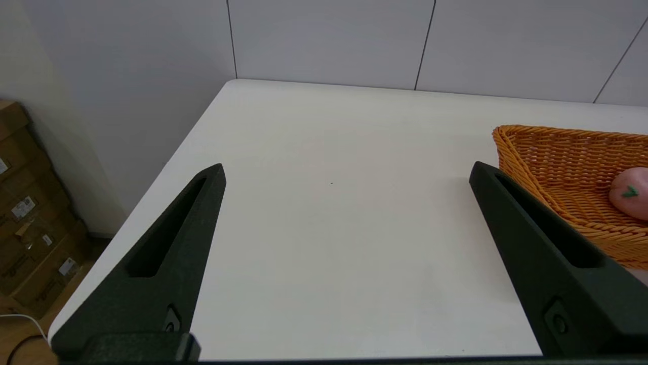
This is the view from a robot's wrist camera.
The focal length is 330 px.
Is it more than 1 m from the camera to the basket located at (562, 167)? (yes/no) no
what is distance of the spot at pixel (574, 166) to the camera
A rough figure will do. Reply in plain English. The distance from the camera to the spot at pixel (574, 166) is 0.45 m.
Is the peach located at (630, 192) nearer the camera than the spot at pixel (626, 47), or is it the reverse? Reply in plain English. In the comparison between the peach located at (630, 192) and the spot at pixel (626, 47), the closer to the camera is the peach located at (630, 192).
